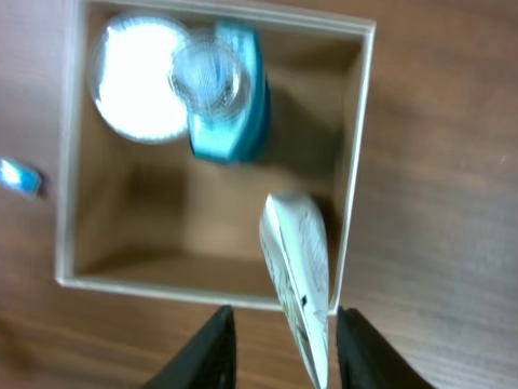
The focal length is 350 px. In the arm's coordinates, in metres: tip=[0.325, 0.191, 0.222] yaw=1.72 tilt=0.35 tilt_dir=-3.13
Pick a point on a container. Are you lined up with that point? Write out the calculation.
Container: at (159, 210)
Going straight down, the gripper lands at: (284, 211)
Offset right in the image ≈ -0.116 m
Offset up in the image ≈ 0.001 m
Image right, in the arm's axes = (cos(yaw), sin(yaw)) = (cos(1.72), sin(1.72)) = (-0.149, 0.989)
Image up, in the arm's axes = (-sin(yaw), cos(yaw)) = (-0.989, -0.149)
Move = offset right × image right + offset up × image up = -0.116 × (-0.149, 0.989) + 0.001 × (-0.989, -0.149) = (0.016, -0.115) m
Target = tip + move = (0.325, 0.191) + (0.016, -0.115) = (0.341, 0.076) m
Distance to move = √(0.016² + (-0.115)²) = 0.116 m
Lined up (within 0.02 m)? 0.116 ≥ 0.02, so no
